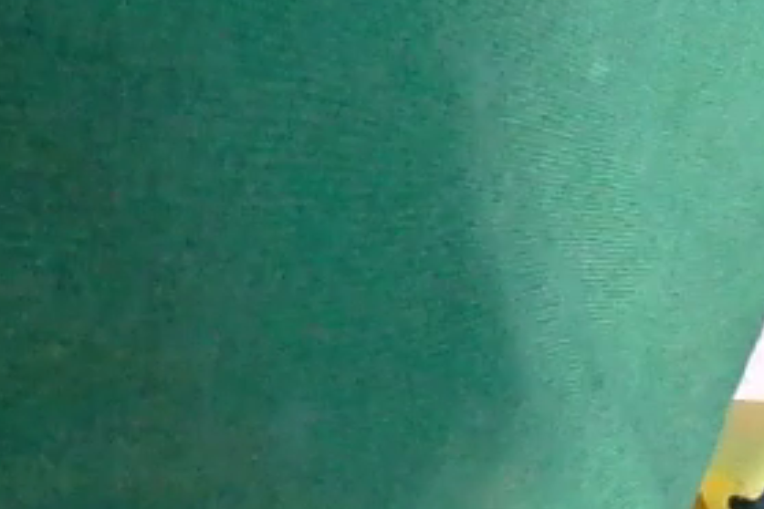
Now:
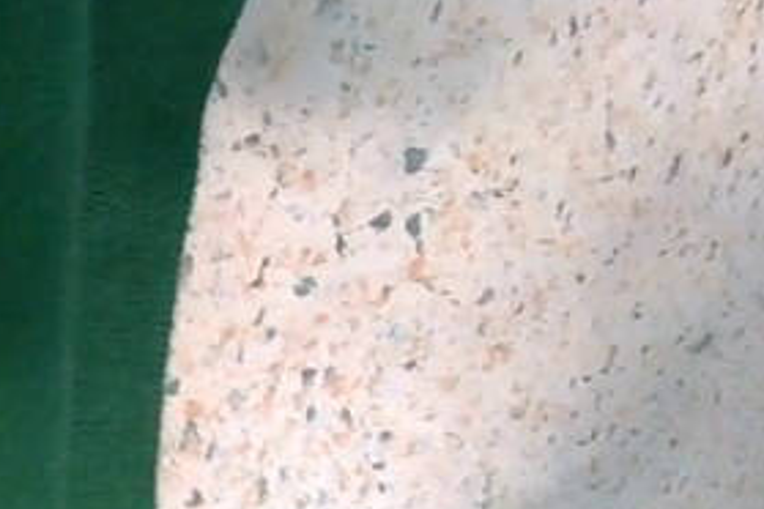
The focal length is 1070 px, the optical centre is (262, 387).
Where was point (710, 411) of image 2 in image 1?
out of view
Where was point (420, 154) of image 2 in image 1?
out of view
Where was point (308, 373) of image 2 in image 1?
out of view
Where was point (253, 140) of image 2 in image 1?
out of view
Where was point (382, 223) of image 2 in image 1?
out of view
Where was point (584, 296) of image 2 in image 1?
out of view
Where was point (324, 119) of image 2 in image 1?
out of view
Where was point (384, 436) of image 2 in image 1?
out of view
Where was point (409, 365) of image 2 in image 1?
out of view
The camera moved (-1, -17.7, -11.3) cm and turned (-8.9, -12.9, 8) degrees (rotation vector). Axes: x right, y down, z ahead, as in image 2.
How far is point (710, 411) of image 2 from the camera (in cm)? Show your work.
Same point in image 1: out of view, so can't triangulate
Estimated depth: about 22.9 cm
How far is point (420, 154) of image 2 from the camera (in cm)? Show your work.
Same point in image 1: out of view, so can't triangulate
Estimated depth: about 13.5 cm
